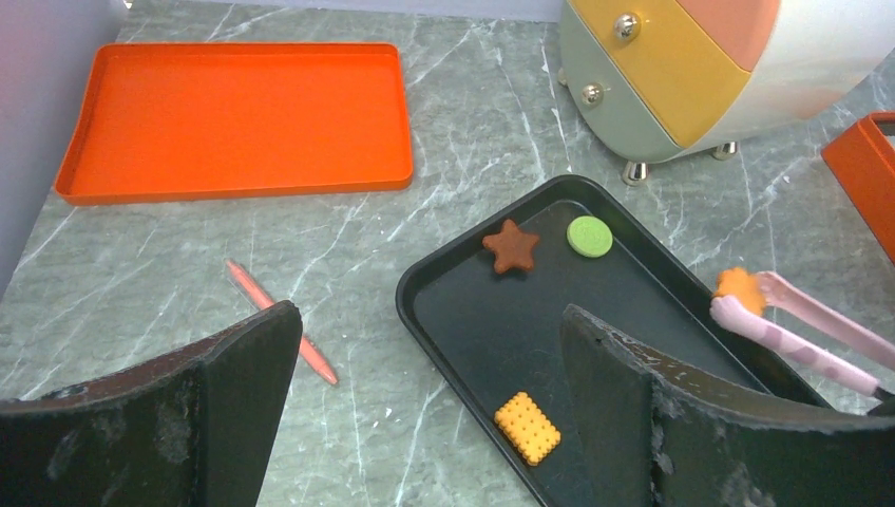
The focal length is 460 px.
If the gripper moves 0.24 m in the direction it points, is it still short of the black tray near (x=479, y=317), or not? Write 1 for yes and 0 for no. 0
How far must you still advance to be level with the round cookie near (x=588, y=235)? 0.215 m ahead.
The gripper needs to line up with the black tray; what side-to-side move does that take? Maybe 0.034 m right.
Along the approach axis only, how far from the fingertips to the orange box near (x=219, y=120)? The orange box near (x=219, y=120): 0.323 m.
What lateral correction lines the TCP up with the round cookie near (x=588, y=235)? Maybe 0.142 m right.
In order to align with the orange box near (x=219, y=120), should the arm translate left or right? It's left for the orange box near (x=219, y=120).
